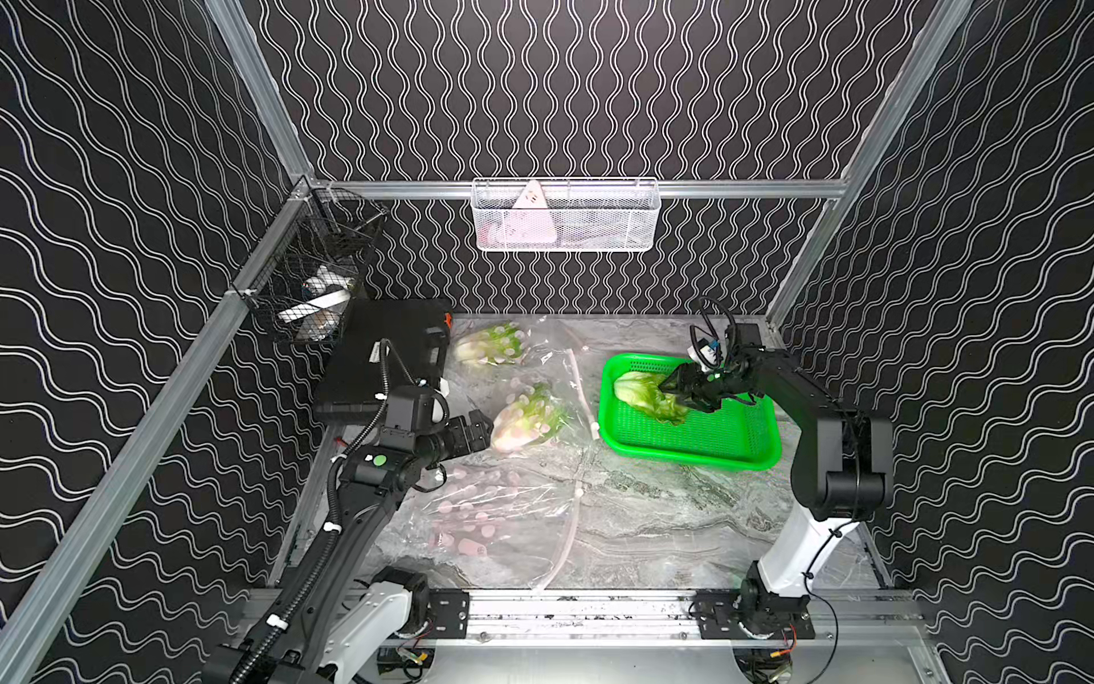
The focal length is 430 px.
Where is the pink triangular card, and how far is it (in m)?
(519, 227), 0.893 m
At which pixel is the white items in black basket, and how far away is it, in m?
(321, 309), 0.737 m
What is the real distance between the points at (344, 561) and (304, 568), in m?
0.037
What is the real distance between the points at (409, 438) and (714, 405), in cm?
60.9
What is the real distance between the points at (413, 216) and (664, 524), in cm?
90.5
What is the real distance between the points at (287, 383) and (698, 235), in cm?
101.0
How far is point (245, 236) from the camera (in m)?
0.769
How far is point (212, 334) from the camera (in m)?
0.659
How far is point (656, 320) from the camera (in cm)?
122.6
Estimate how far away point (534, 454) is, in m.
0.964
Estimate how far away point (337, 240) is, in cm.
95.7
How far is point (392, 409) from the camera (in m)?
0.584
